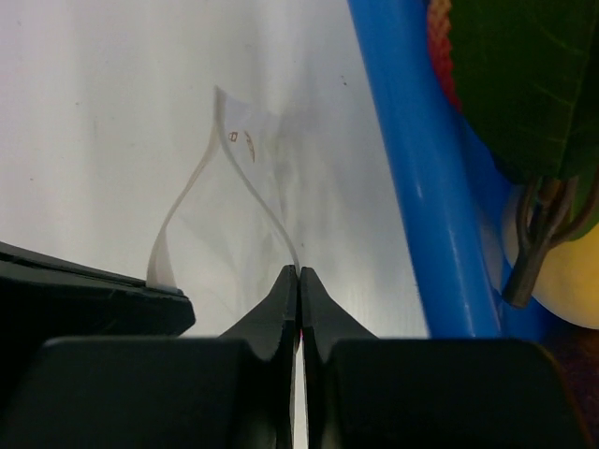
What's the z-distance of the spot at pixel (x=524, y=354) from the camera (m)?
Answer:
0.033 m
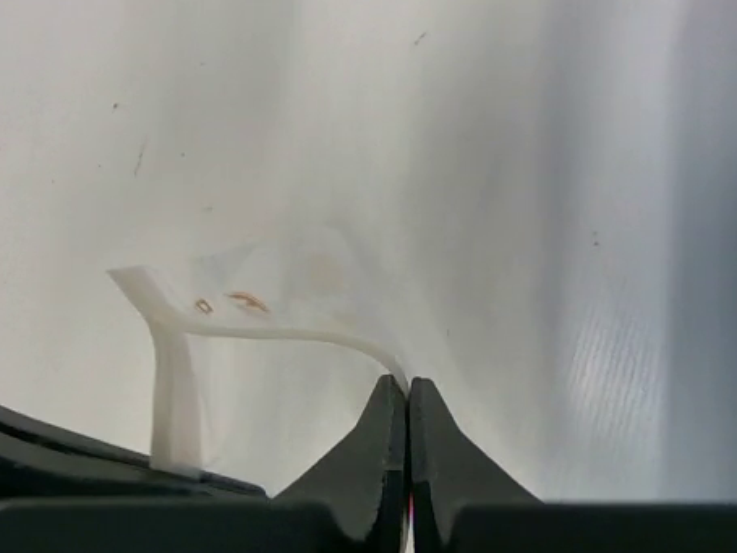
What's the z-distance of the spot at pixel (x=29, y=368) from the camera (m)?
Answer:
0.353 m
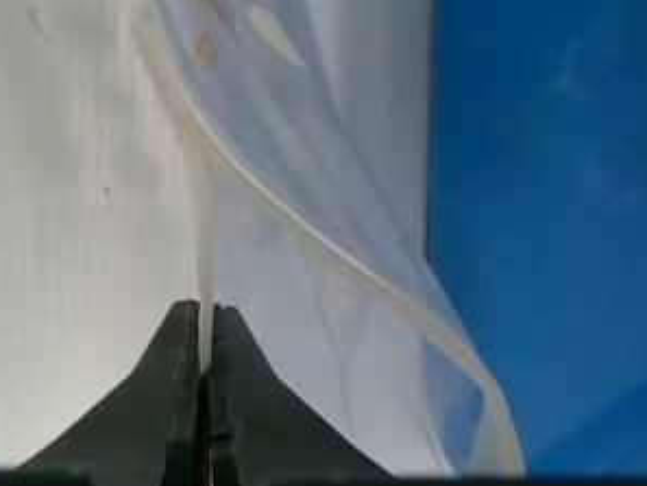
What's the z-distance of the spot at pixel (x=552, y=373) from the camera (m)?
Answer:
0.286 m
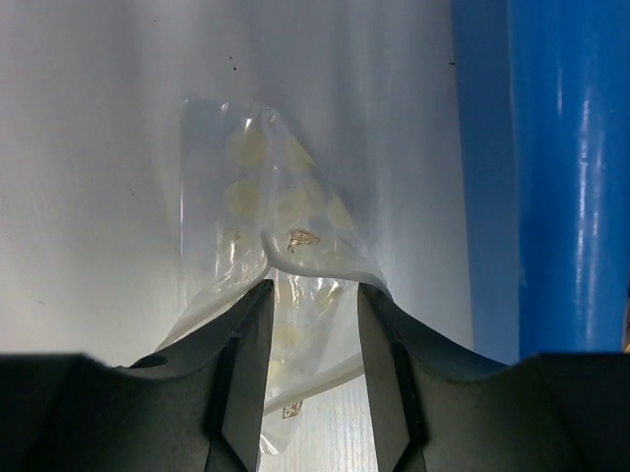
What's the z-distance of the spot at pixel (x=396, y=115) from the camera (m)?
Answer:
0.175 m
